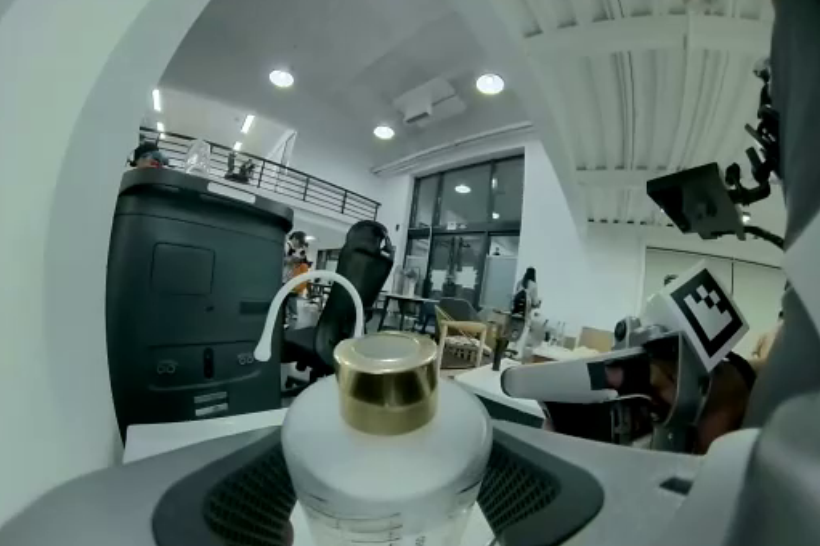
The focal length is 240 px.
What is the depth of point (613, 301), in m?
3.123
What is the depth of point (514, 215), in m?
4.610
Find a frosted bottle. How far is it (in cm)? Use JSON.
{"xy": [387, 500], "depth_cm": 5.2}
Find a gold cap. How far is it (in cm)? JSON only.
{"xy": [387, 379], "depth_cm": 5.4}
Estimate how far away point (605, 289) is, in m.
3.215
